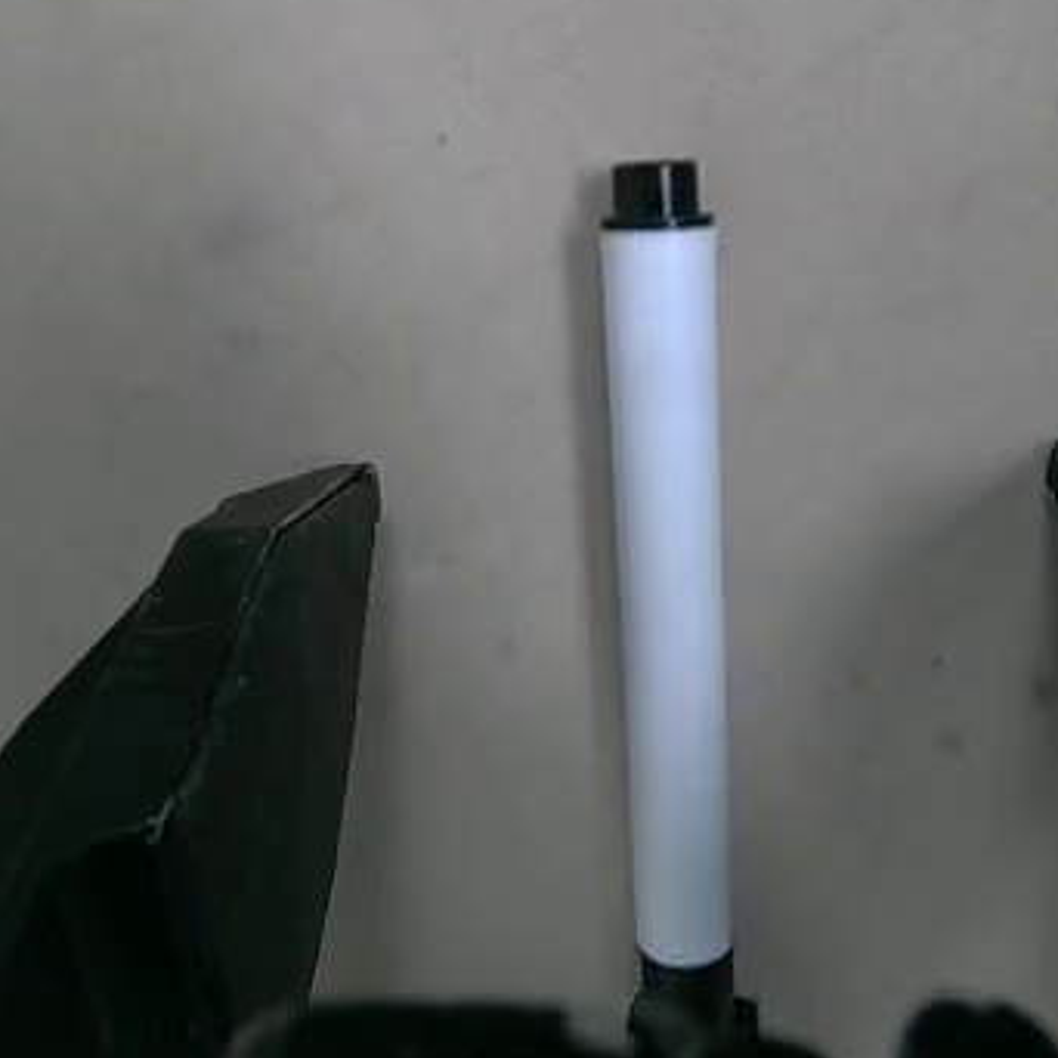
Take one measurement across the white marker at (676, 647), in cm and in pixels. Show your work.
Physical span ≈ 8.0 cm
Opposite edges: (656, 161), (693, 1023)
Span in the image = sqrt((693 - 656)^2 + (1023 - 161)^2) = 863 px
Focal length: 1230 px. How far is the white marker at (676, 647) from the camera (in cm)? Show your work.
Distance = focal length * physical span / span in the image = 1230 * 8.0 / 863 = 11.4 cm
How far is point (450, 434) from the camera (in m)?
0.12
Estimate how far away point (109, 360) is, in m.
0.12
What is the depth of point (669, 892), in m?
0.11
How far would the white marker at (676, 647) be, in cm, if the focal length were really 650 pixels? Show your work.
Distance = focal length * physical span / span in the image = 650 * 8.0 / 863 = 6.0 cm
